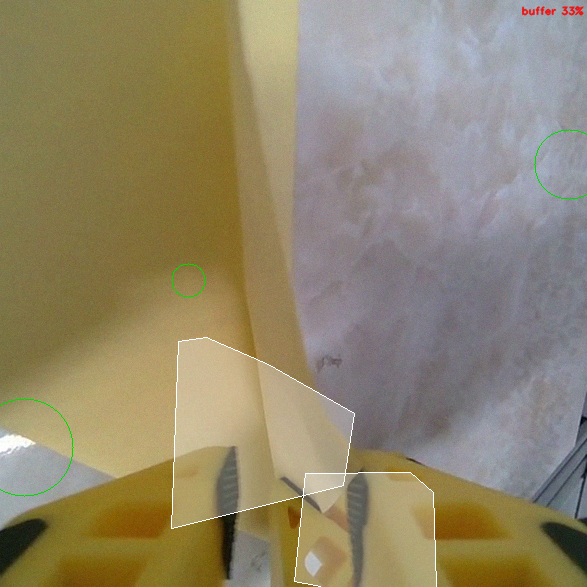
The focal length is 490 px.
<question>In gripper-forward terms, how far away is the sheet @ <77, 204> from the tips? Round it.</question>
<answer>4 cm</answer>
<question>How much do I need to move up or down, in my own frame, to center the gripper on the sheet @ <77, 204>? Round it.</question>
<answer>4 cm up</answer>
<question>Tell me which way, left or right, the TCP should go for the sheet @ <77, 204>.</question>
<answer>Left</answer>
